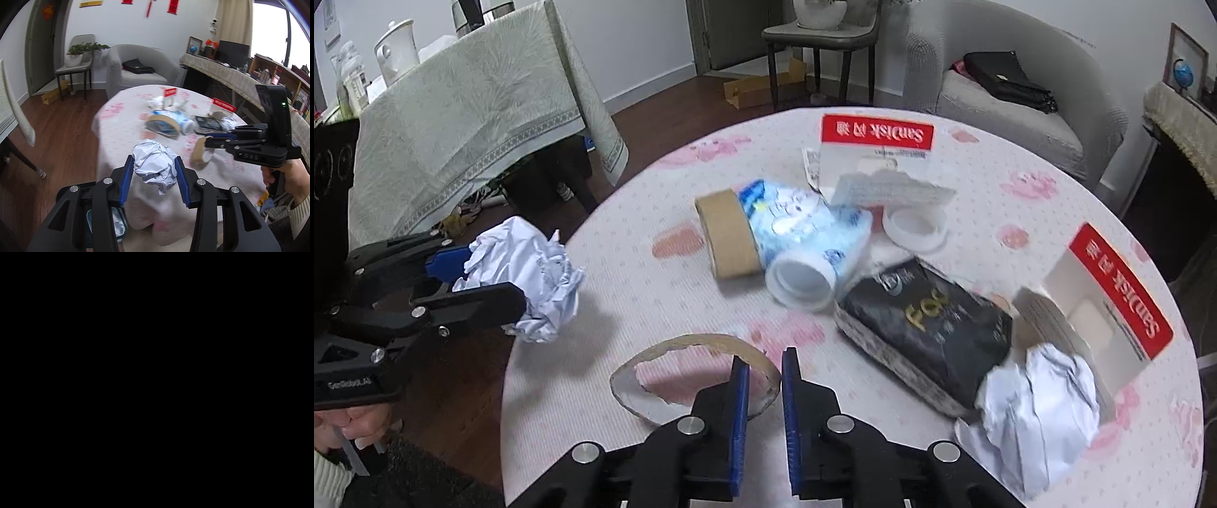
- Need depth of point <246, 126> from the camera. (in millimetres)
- Depth: 177 mm.
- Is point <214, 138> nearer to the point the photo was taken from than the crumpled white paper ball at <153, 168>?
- No
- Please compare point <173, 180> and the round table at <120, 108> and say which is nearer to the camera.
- Point <173, 180> is the nearer one.
